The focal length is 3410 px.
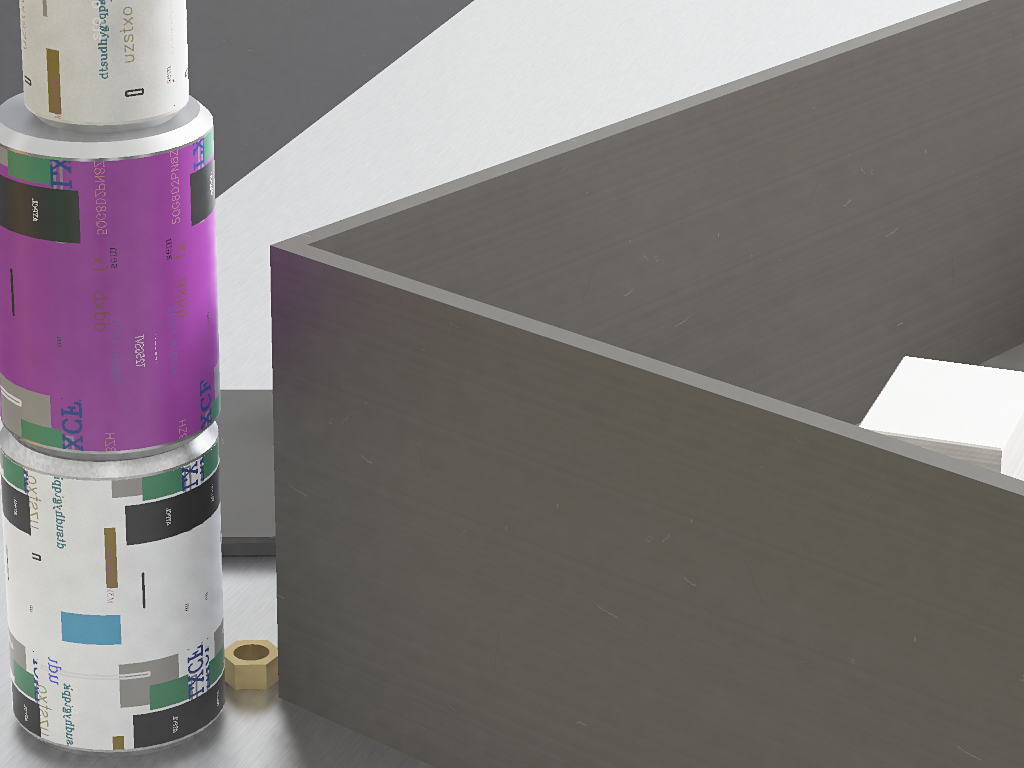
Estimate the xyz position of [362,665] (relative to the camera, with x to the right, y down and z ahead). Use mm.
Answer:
(-51, 97, 1168)

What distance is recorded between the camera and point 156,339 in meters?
1.107

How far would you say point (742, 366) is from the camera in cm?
135.3

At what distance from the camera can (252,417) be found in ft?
4.644

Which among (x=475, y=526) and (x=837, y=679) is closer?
(x=837, y=679)

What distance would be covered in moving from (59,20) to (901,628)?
32.5cm

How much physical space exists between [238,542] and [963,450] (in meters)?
0.280

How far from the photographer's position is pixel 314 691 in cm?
118.9

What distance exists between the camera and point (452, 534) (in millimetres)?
1119

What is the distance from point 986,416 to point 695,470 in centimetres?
25.3

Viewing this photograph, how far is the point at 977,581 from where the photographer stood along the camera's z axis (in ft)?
3.201

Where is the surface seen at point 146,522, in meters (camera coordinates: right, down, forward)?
(-0.121, 0.046, 1.128)

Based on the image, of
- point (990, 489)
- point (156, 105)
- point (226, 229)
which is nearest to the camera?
point (990, 489)

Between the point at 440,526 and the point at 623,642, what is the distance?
0.264 ft

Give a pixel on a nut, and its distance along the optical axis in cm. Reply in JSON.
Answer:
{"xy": [251, 664], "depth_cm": 120.5}

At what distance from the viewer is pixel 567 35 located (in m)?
1.959

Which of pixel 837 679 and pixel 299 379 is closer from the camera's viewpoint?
pixel 837 679

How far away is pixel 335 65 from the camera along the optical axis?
3.974 m
